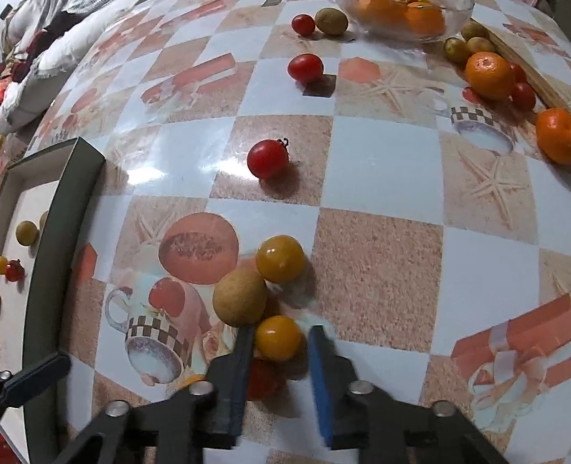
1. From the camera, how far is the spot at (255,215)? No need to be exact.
around 15 centimetres
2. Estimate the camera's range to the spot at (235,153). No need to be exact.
around 17 centimetres
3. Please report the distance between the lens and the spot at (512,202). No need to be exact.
around 12 centimetres
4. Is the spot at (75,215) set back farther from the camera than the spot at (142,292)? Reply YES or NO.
YES
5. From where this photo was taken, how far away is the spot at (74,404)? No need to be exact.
around 14 centimetres
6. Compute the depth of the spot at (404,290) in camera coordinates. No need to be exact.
around 12 centimetres
